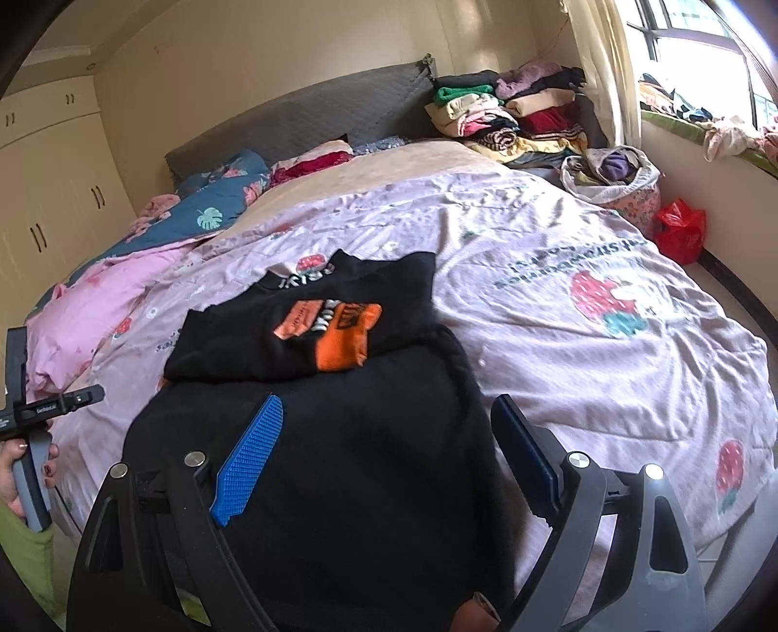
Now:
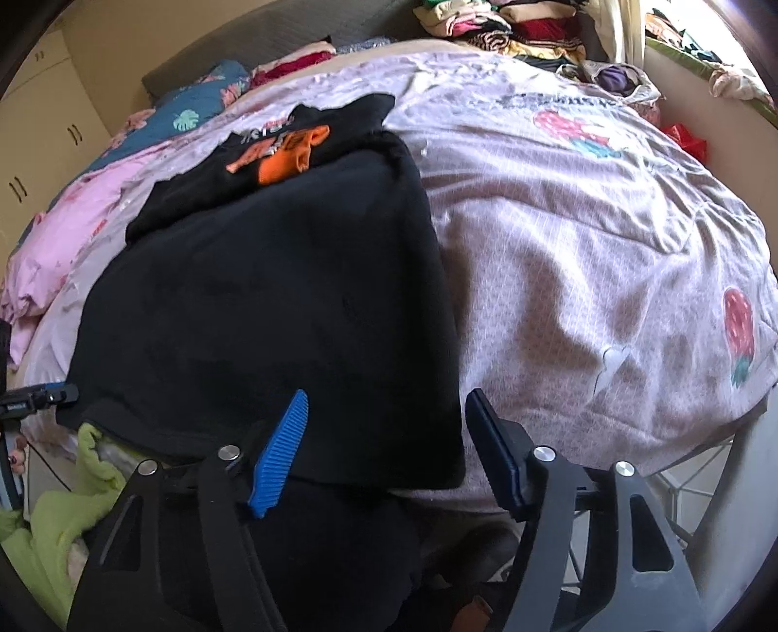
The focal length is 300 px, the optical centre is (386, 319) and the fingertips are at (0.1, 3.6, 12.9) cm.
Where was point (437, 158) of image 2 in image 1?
[495, 370]
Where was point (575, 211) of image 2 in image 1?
[608, 424]
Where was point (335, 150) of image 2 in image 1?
[392, 342]
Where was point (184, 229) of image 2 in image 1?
[238, 401]
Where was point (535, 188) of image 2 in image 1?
[579, 411]
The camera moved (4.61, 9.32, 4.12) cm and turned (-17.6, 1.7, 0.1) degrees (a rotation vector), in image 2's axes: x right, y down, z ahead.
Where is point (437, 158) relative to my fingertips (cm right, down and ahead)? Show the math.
Same point in image 1: (495, 370)
Lens distortion: too large to triangulate
Depth ≈ 20.6 cm
Right of the camera ≈ 4.0 cm
Down from the camera ≈ -12.5 cm
Offset = (right, down, depth) − fingertips = (4.0, -12.5, 20.6) − (0.1, 3.6, 12.9) = (3.9, -16.1, 7.7) cm
Between the fingers? no
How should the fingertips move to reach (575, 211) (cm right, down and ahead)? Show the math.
Same point in image 1: (608, 424)
Lens distortion: too large to triangulate
Depth ≈ 15.4 cm
Right of the camera ≈ 12.1 cm
Down from the camera ≈ -6.9 cm
Offset = (right, down, depth) − fingertips = (12.1, -6.9, 15.4) − (0.1, 3.6, 12.9) = (12.0, -10.5, 2.5) cm
Between the fingers? no
